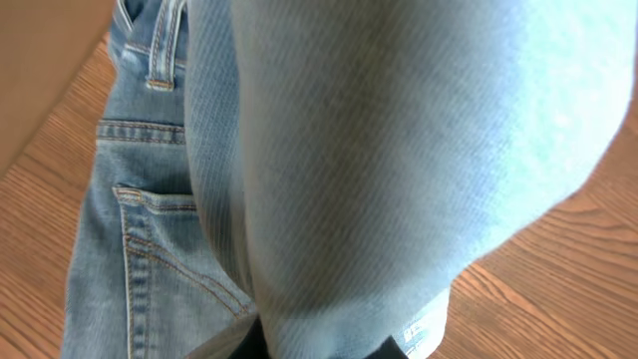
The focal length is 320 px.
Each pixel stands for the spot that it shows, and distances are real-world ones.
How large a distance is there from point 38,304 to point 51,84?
0.228 m

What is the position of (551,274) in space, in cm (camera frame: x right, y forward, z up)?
(24.4, 33.8, -9.9)

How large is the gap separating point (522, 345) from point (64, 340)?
1.293ft

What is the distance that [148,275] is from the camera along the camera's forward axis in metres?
0.175

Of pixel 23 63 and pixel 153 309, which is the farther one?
pixel 23 63

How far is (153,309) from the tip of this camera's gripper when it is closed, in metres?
0.127

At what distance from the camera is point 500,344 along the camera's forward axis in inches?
13.21

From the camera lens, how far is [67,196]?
33.6cm

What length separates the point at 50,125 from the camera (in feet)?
1.115

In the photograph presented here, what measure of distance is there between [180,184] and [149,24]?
0.272 feet

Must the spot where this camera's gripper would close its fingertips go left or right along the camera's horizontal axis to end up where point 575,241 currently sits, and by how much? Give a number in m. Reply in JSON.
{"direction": "right", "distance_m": 0.272}

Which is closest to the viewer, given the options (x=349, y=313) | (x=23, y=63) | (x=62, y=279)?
(x=349, y=313)

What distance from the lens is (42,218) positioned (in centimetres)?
33.6

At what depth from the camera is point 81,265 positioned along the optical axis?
0.163 m

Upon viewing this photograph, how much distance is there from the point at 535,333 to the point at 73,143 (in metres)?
0.526

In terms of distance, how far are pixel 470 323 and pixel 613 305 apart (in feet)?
0.500

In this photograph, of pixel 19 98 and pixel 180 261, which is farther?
pixel 19 98

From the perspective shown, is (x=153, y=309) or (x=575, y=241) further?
(x=575, y=241)

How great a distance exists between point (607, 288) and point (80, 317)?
46.1 cm

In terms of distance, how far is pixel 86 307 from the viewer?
16.2cm

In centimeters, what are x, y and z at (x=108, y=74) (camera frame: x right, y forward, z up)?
(-22.5, 34.2, 11.3)

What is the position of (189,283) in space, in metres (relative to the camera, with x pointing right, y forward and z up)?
(-0.074, 0.183, -0.059)

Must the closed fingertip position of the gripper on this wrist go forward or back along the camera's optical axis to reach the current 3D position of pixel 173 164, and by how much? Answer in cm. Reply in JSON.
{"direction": "forward", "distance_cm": 7.7}

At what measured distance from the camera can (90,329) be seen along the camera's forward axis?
0.532 feet

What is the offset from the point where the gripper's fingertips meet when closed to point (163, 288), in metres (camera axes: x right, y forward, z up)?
(-0.086, 0.084, -0.027)

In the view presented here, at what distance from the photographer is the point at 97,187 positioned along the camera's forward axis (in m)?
0.169

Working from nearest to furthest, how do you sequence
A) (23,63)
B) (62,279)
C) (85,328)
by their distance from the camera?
(85,328)
(23,63)
(62,279)
